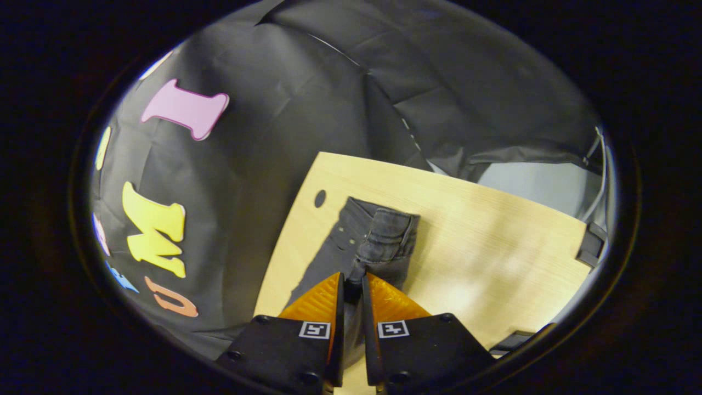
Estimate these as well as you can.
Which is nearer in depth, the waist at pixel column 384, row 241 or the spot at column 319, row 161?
The waist at pixel column 384, row 241
